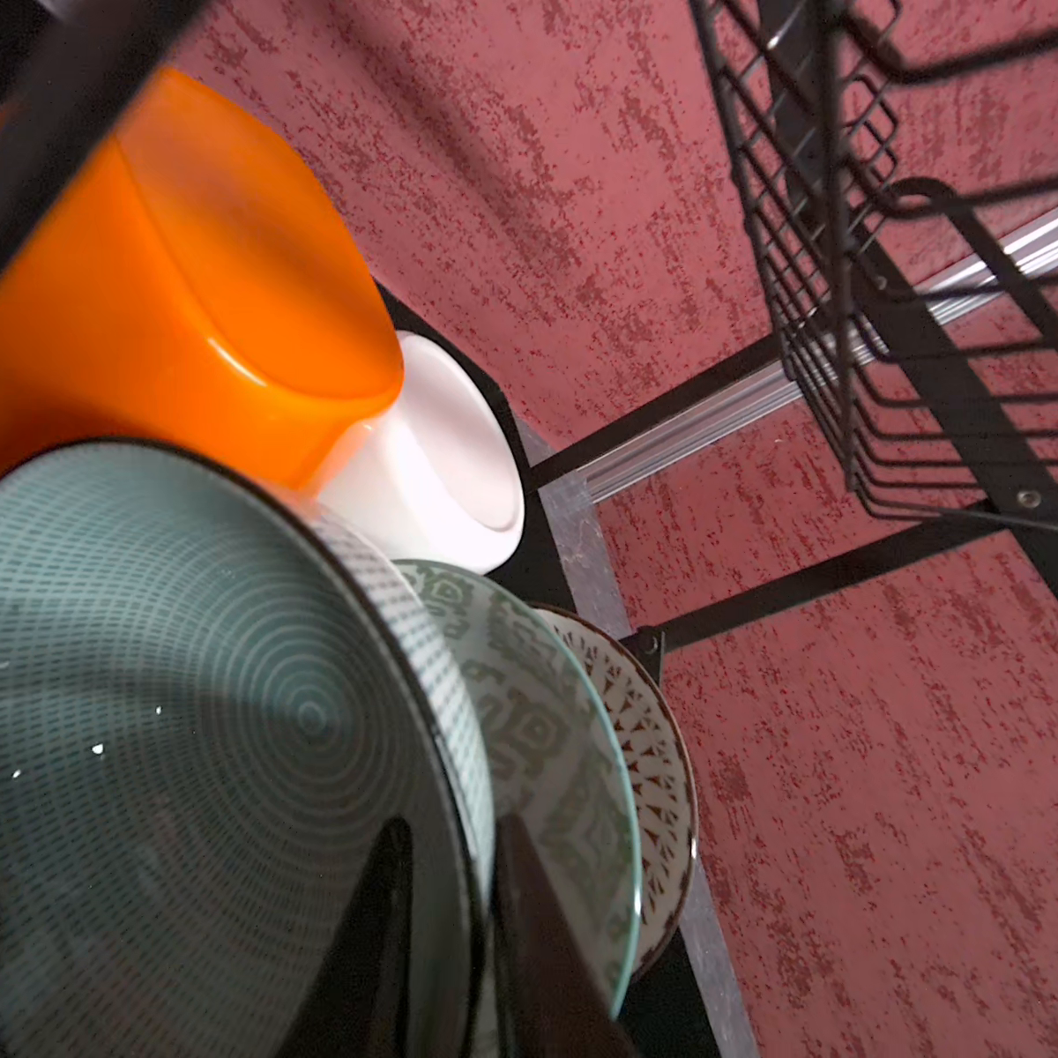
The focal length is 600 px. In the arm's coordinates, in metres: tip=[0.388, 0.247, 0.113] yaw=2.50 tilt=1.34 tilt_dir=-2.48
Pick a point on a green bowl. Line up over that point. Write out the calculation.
Green bowl: pixel (175, 716)
Going straight down, the gripper lands at: (266, 902)
Offset right in the picture: about -0.025 m
Offset up in the picture: about 0.029 m
Picture right, in the arm's axes = (cos(yaw), sin(yaw)) = (cos(2.50), sin(2.50)) = (-0.801, 0.598)
Picture up, in the arm's axes = (-sin(yaw), cos(yaw)) = (-0.598, -0.801)
Move = offset right * picture right + offset up * picture up = -0.025 * (-0.801, 0.598) + 0.029 * (-0.598, -0.801) = (0.003, -0.038) m
New position = tip + move = (0.388, 0.247) + (0.003, -0.038) = (0.391, 0.209) m
Distance to move = sqrt(0.003^2 + (-0.038)^2) = 0.038 m
Already lined up (within 0.02 m)? 0.038 >= 0.02, so no
